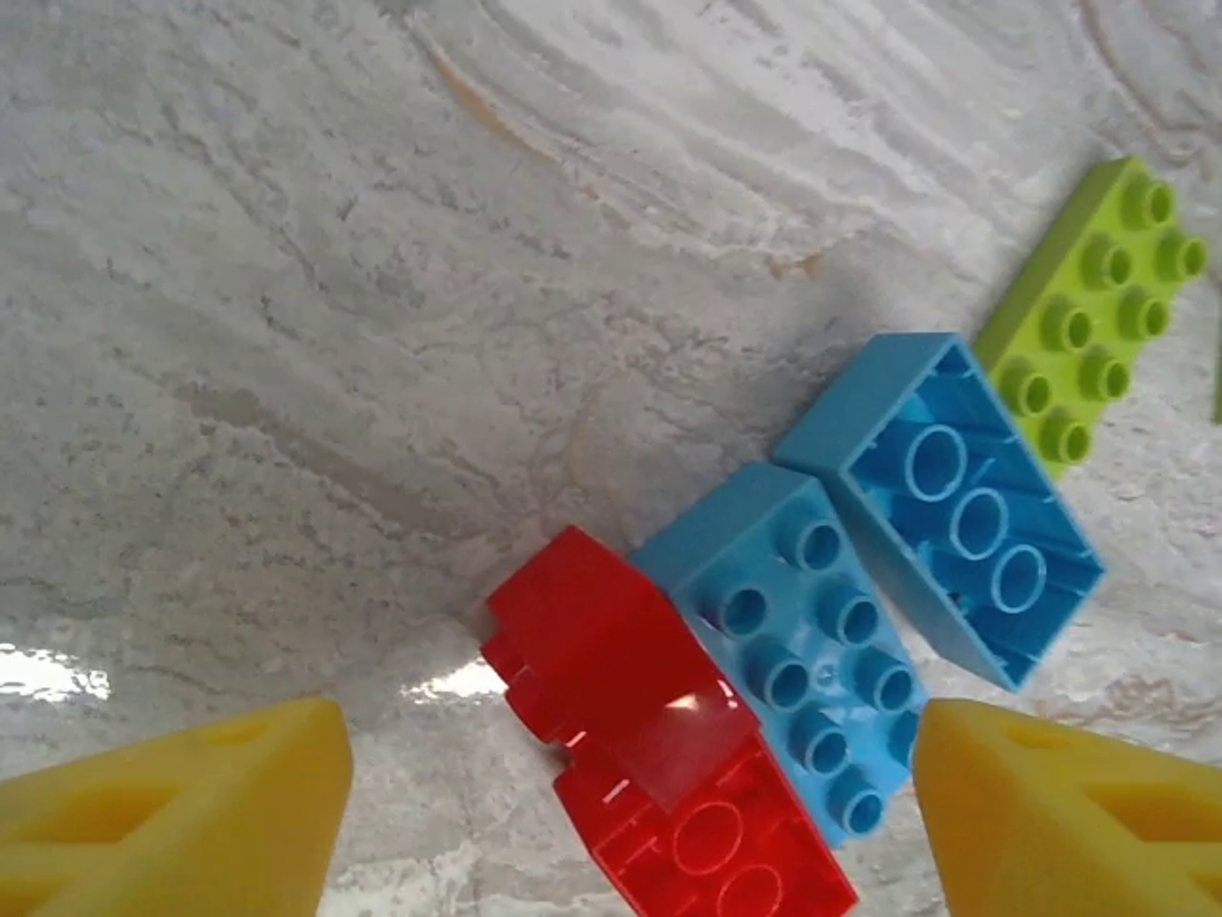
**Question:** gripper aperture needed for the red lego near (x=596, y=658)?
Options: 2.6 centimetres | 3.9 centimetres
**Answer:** 2.6 centimetres

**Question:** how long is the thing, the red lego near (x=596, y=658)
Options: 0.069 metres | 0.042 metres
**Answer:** 0.042 metres

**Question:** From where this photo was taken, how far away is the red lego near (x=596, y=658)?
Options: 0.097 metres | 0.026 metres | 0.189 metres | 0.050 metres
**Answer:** 0.097 metres

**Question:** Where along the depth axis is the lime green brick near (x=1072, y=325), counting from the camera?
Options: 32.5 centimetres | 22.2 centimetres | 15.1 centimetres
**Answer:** 15.1 centimetres

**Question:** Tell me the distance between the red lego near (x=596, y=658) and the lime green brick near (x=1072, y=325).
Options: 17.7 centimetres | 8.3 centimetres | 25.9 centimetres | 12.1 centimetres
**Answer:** 12.1 centimetres

